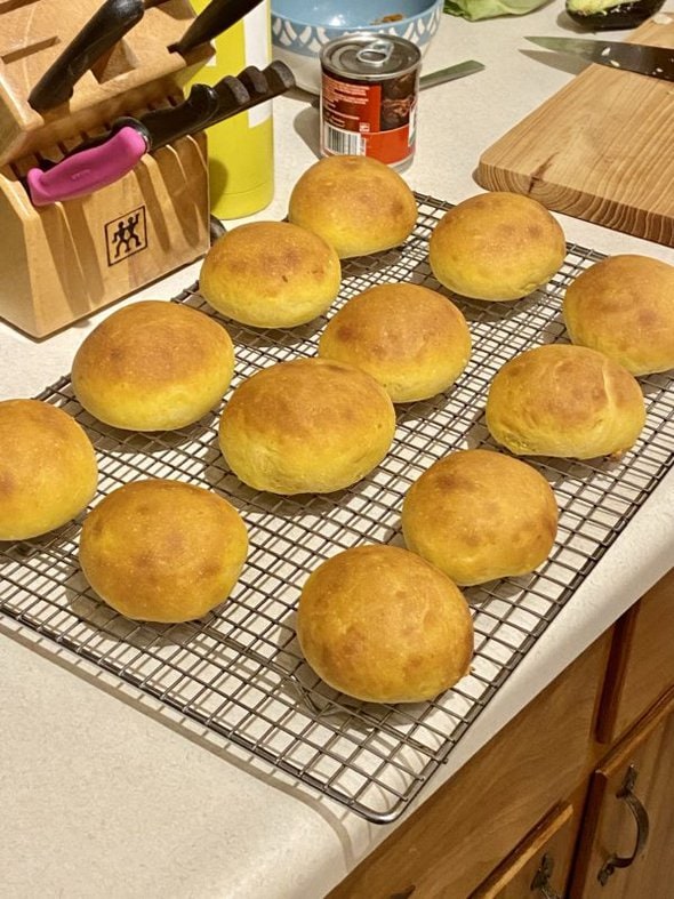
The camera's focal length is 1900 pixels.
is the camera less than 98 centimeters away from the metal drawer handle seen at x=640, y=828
No
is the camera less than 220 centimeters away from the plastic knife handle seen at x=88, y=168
Yes
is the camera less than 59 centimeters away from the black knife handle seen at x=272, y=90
No
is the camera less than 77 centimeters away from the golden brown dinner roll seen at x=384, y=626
No
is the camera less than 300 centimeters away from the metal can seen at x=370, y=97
Yes
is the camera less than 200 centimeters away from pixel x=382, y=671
Yes
